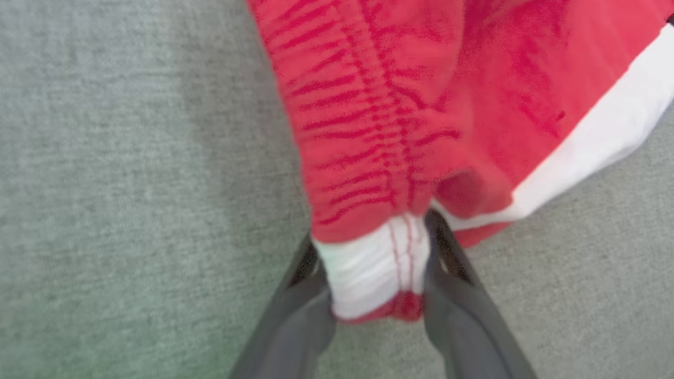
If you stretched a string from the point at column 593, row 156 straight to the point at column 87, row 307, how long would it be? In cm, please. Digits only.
14.8
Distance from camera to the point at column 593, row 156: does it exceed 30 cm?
No.
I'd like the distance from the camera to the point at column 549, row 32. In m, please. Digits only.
0.139
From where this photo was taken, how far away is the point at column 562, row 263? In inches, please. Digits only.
5.4
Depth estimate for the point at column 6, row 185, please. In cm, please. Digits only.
8.1
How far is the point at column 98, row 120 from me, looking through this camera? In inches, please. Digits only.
3.5
